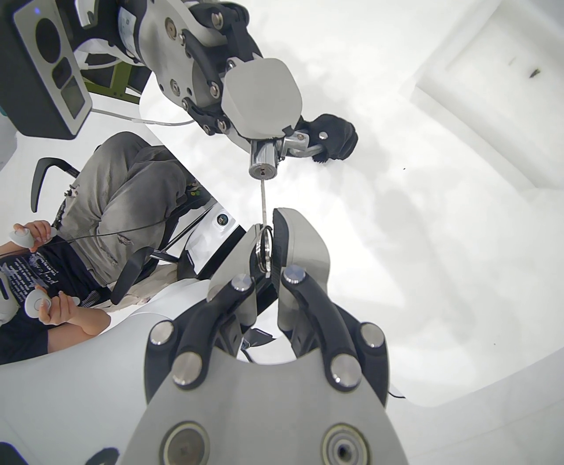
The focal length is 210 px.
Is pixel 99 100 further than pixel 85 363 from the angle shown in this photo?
Yes

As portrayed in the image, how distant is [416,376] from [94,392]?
1.890ft

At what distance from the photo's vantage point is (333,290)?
0.450 metres

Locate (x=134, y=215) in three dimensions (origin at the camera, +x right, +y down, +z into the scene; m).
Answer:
(-0.465, -0.031, 0.677)

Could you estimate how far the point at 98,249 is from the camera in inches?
27.66

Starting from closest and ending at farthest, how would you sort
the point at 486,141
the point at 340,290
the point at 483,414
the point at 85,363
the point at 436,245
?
the point at 85,363, the point at 486,141, the point at 436,245, the point at 340,290, the point at 483,414

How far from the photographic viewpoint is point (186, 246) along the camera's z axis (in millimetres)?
922

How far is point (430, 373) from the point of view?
42.1 cm

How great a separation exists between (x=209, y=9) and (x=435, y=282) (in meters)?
0.488

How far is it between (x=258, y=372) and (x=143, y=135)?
5.087ft

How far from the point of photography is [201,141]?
1.519 feet

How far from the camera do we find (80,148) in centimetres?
142.5

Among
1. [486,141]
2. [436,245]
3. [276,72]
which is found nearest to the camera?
[276,72]

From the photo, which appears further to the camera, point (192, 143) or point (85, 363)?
point (192, 143)

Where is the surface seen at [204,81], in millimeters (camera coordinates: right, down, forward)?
(-50, -99, 142)

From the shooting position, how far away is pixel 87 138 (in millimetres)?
1383

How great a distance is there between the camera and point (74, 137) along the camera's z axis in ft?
0.370

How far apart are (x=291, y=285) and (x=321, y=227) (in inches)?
14.00

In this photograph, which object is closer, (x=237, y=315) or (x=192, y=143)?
(x=237, y=315)

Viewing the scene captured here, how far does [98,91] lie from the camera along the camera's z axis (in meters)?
0.642

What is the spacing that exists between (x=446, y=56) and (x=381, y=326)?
1.577ft

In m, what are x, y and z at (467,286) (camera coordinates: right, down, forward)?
(0.349, 0.114, 0.363)

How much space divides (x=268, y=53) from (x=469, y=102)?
0.337 metres
